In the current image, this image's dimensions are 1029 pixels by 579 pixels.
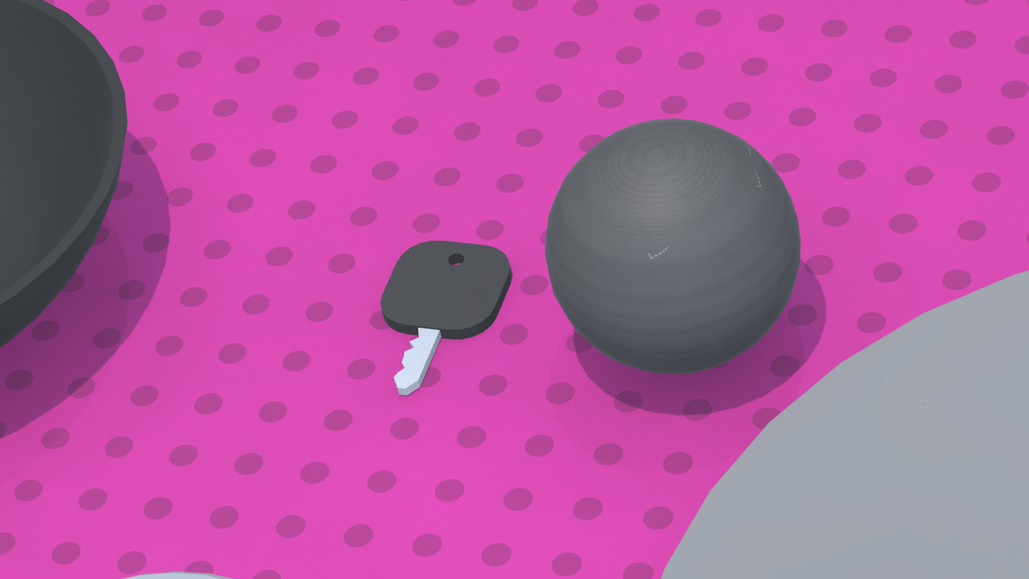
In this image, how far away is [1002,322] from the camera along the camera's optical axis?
0.775 meters

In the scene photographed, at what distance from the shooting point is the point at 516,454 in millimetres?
797

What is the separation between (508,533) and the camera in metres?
0.781

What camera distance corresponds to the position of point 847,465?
29.81 inches

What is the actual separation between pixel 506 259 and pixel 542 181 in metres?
0.030

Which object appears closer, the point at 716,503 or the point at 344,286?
the point at 716,503

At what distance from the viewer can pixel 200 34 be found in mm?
918

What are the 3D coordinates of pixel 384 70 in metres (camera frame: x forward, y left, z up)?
(0.896, 0.033, 0.055)

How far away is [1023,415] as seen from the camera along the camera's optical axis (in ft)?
2.511

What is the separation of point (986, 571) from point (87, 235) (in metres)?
0.219

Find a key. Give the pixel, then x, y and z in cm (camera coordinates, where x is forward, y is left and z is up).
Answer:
(442,299), at (83.1, 1.7, -0.2)

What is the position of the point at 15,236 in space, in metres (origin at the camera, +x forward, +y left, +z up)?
(0.867, 0.121, 0.013)

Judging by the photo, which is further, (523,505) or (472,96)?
(472,96)

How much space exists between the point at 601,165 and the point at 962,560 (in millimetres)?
117

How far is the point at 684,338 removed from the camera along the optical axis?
0.775 meters

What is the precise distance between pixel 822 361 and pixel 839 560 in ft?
0.232

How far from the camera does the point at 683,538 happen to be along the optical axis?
0.743 meters

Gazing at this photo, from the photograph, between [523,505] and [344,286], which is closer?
[523,505]
